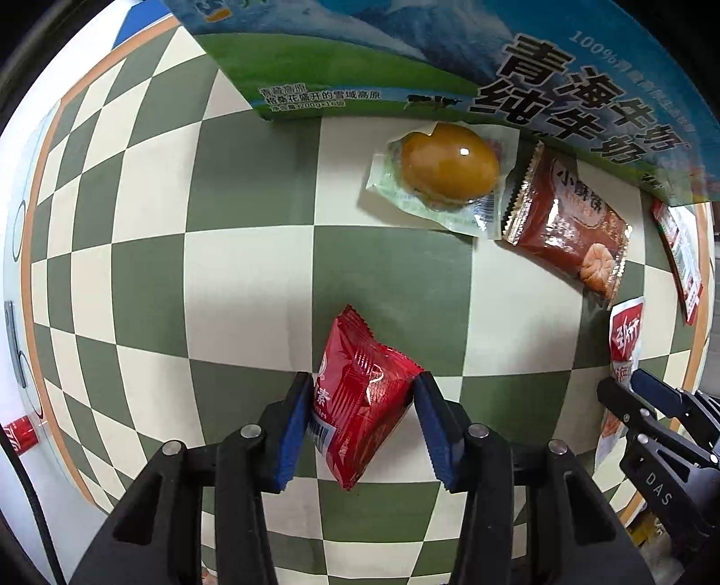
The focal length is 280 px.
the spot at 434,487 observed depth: 268 mm
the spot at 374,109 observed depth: 201 mm
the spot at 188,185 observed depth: 229 mm
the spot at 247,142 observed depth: 223 mm
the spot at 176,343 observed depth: 253 mm
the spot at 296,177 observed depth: 227 mm
